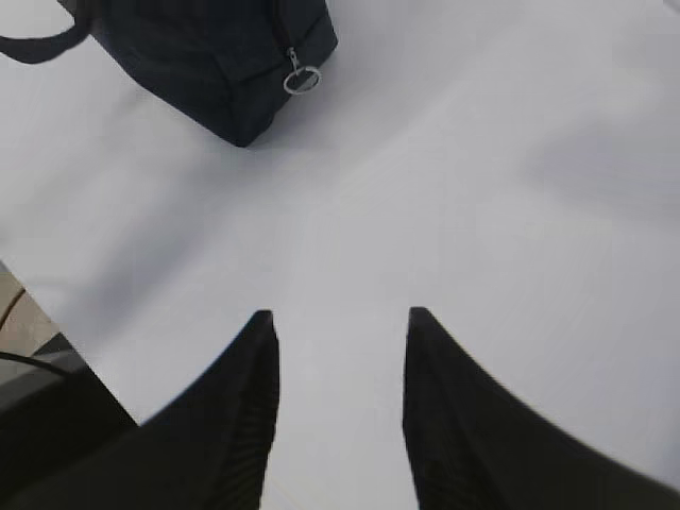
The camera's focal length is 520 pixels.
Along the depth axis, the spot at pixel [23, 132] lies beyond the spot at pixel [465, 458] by 38.7 cm.
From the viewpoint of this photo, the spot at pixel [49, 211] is 43.8 cm away.
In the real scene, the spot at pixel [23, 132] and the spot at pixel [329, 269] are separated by 29.1 cm, point to point.
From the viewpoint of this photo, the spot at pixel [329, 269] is 42.4 cm away.
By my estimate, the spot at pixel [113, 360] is 40.9 cm from the camera.
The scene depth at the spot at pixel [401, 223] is 43.2 cm.
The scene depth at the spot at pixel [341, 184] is 44.1 cm.
